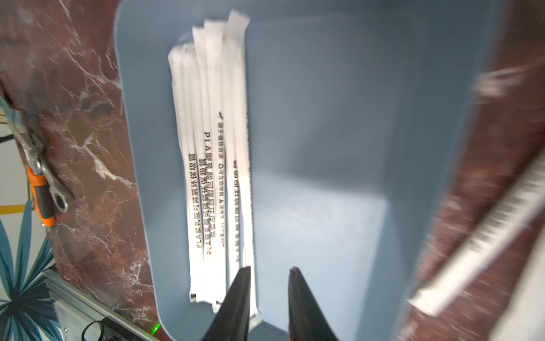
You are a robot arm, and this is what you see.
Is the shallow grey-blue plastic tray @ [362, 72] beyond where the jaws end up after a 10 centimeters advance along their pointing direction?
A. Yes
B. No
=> B
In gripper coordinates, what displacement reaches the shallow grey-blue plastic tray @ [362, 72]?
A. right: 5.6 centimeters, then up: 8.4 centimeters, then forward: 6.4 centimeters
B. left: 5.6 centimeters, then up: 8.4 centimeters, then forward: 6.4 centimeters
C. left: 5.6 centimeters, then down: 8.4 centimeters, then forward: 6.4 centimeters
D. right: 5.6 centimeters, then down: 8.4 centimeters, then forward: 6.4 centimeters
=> A
